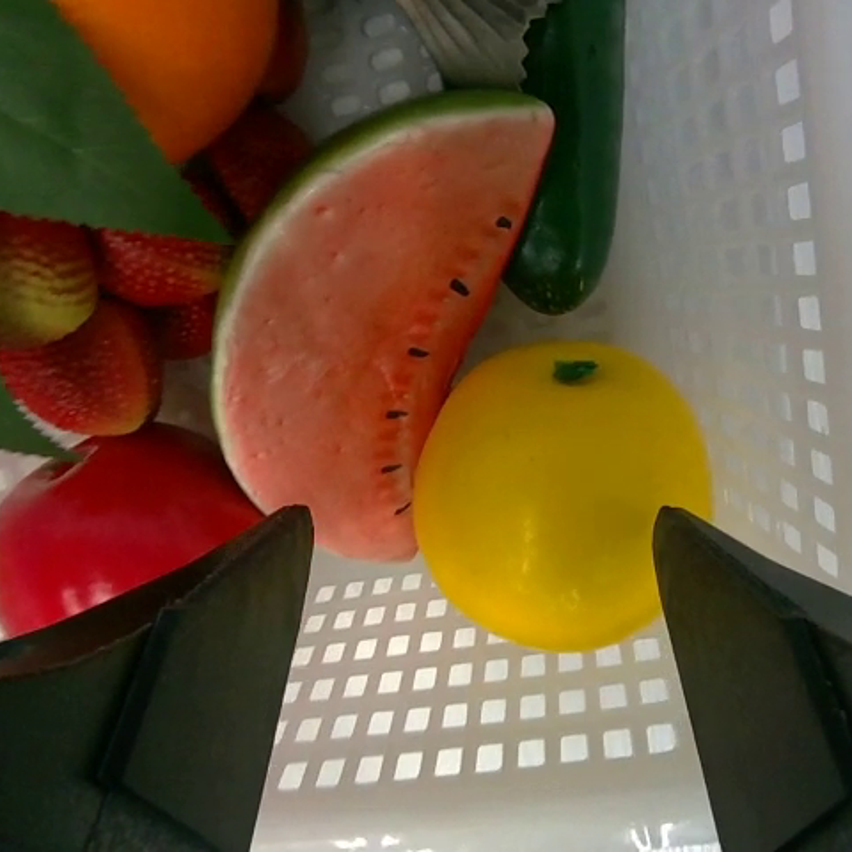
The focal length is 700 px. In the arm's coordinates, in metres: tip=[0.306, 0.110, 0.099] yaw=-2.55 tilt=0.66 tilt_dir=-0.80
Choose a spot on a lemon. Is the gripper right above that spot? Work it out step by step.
Lemon: at (558, 451)
Spot straight below the gripper: (485, 510)
Error right in the image ≈ 0.016 m
Error up in the image ≈ 0.015 m
Image right, in the arm's axes = (cos(yaw), sin(yaw)) = (cos(-2.55), sin(-2.55)) = (-0.830, -0.558)
Image up, in the arm's axes = (-sin(yaw), cos(yaw)) = (0.558, -0.830)
Move = error right * image right + error up * image up = 0.016 * (-0.830, -0.558) + 0.015 * (0.558, -0.830) = (-0.005, -0.021) m
New position = tip + move = (0.306, 0.110) + (-0.005, -0.021) = (0.301, 0.089) m
Length of the move = sqrt((-0.005)^2 + (-0.021)^2) = 0.022 m
Lined up (within 0.02 m)? 0.022 >= 0.02, so no
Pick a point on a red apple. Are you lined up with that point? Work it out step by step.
Red apple: at (93, 528)
Spot straight below the gripper: (485, 510)
Error right in the image ≈ -0.102 m
Error up in the image ≈ -0.010 m
Image right, in the arm's axes = (cos(yaw), sin(yaw)) = (cos(-2.55), sin(-2.55)) = (-0.830, -0.558)
Image up, in the arm's axes = (-sin(yaw), cos(yaw)) = (0.558, -0.830)
Move = error right * image right + error up * image up = -0.102 * (-0.830, -0.558) + (-0.010) * (0.558, -0.830) = (0.079, 0.065) m
New position = tip + move = (0.306, 0.110) + (0.079, 0.065) = (0.385, 0.175) m
Length of the move = sqrt(0.079^2 + 0.065^2) = 0.102 m
Lined up (within 0.02 m)? 0.102 >= 0.02, so no
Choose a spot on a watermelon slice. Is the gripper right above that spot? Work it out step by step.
Watermelon slice: at (361, 284)
Spot straight below the gripper: (485, 510)
Error right in the image ≈ -0.031 m
Error up in the image ≈ 0.051 m
Image right, in the arm's axes = (cos(yaw), sin(yaw)) = (cos(-2.55), sin(-2.55)) = (-0.830, -0.558)
Image up, in the arm's axes = (-sin(yaw), cos(yaw)) = (0.558, -0.830)
Move = error right * image right + error up * image up = -0.031 * (-0.830, -0.558) + 0.051 * (0.558, -0.830) = (0.054, -0.025) m
New position = tip + move = (0.306, 0.110) + (0.054, -0.025) = (0.360, 0.085) m
Length of the move = sqrt(0.054^2 + (-0.025)^2) = 0.060 m
Lined up (within 0.02 m)? 0.060 >= 0.02, so no
